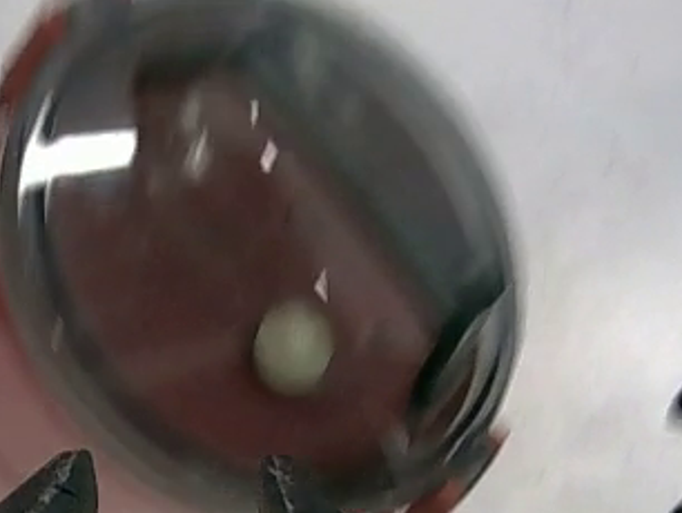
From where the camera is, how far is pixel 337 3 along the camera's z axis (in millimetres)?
497

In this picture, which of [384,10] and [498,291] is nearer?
[498,291]

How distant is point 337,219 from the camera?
0.821ft

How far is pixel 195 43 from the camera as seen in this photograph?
244 millimetres

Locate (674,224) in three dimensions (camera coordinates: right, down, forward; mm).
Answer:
(206, -18, 591)

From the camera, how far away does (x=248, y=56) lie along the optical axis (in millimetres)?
250

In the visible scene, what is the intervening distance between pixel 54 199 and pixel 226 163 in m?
0.05

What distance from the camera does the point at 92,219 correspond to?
0.21 metres

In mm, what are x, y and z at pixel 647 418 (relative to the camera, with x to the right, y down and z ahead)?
(171, 92, 514)

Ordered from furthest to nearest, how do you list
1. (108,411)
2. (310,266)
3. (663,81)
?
(663,81) → (310,266) → (108,411)

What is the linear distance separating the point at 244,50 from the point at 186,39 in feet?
0.06

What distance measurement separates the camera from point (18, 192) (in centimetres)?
20.4

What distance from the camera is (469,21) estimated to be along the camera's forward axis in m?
0.55

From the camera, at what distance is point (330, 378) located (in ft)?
0.77

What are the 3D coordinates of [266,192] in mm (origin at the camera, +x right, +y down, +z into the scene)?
(-21, -17, 243)

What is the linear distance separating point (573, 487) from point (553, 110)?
22.9 centimetres

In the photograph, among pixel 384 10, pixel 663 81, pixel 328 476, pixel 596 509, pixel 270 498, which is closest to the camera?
pixel 270 498

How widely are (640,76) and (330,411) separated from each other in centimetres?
47.1

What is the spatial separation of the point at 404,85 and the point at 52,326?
13.0 centimetres

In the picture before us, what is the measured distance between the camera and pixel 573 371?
495 millimetres

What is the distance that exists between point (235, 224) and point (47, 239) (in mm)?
51

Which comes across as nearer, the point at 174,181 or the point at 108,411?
the point at 108,411

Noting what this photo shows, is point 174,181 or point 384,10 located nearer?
point 174,181
